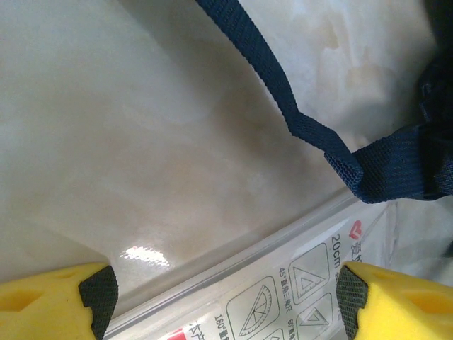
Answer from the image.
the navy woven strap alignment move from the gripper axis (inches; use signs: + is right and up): (2.8, 1.1)
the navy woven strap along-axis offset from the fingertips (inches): 1.1
